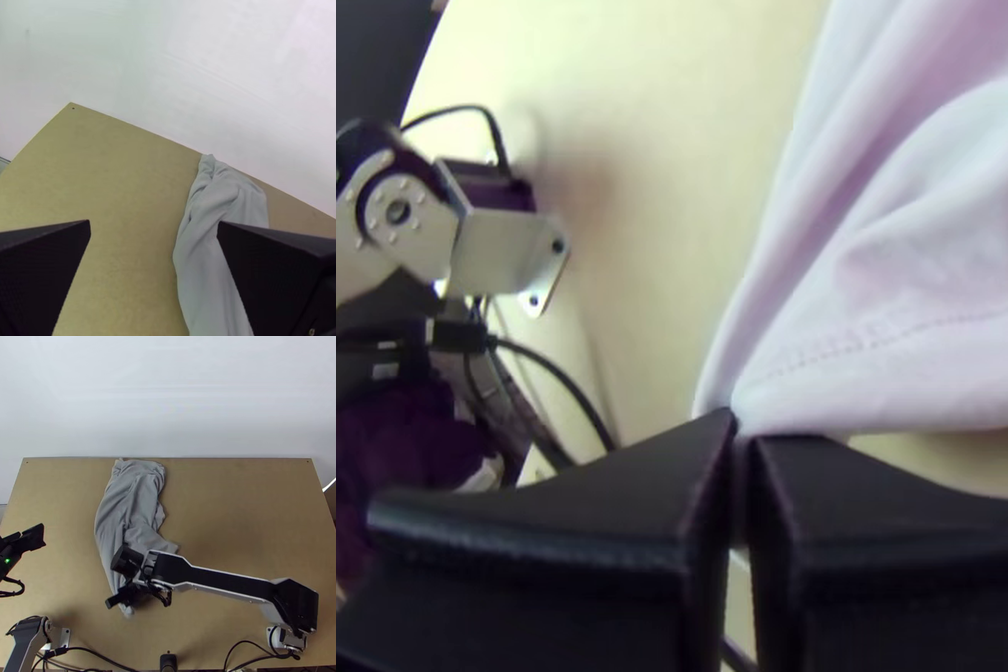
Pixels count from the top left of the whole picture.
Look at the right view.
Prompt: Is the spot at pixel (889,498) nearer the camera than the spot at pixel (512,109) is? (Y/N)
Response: Y.

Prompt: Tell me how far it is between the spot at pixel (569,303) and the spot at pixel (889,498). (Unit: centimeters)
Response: 25.9 cm.

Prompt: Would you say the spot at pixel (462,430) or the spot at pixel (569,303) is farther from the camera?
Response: The spot at pixel (462,430).

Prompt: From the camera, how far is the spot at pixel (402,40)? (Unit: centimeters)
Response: 107.6 cm.

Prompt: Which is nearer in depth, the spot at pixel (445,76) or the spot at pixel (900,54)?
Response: The spot at pixel (900,54).

